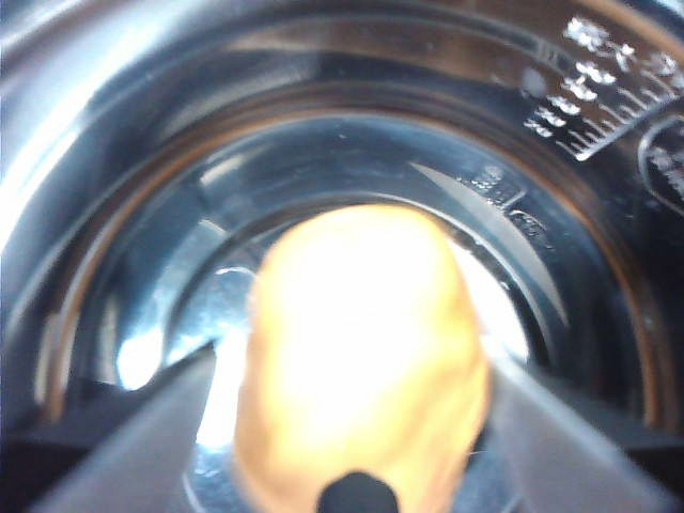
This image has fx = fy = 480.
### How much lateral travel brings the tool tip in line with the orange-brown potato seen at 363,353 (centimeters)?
Roughly 0.3 cm right for the orange-brown potato seen at 363,353.

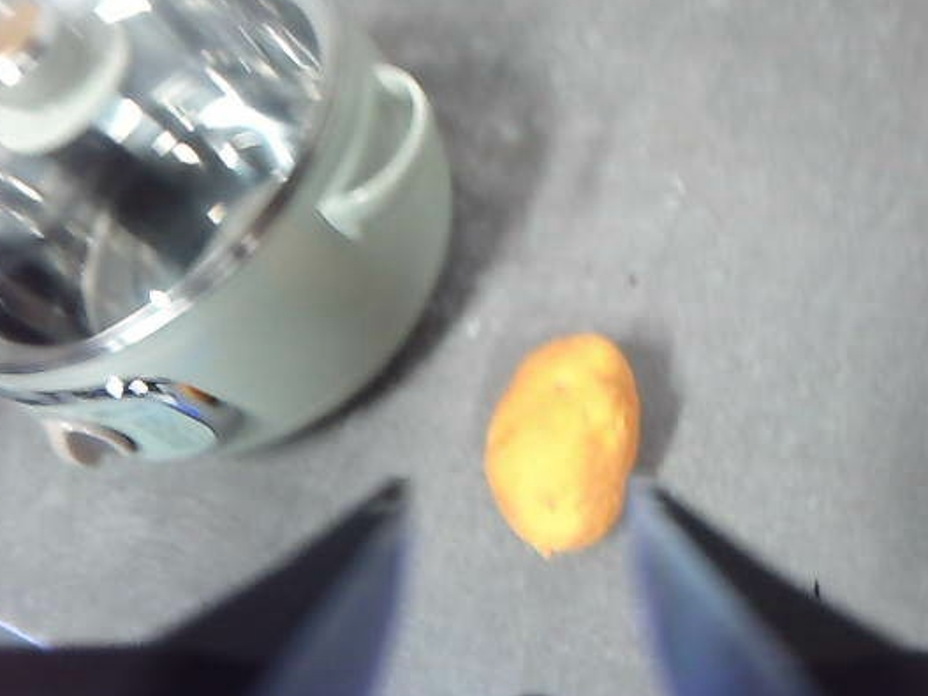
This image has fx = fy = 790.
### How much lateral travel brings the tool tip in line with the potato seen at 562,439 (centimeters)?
Roughly 1.6 cm right for the potato seen at 562,439.

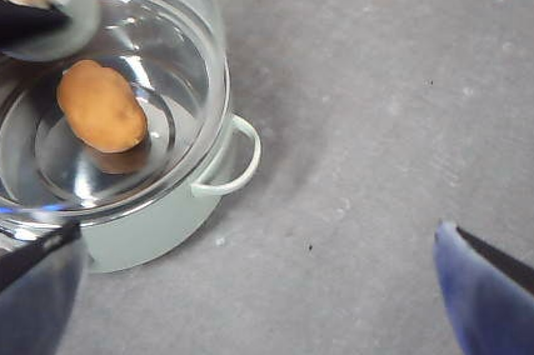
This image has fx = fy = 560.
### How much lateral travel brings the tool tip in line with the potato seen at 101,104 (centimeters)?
Roughly 13.6 cm left for the potato seen at 101,104.

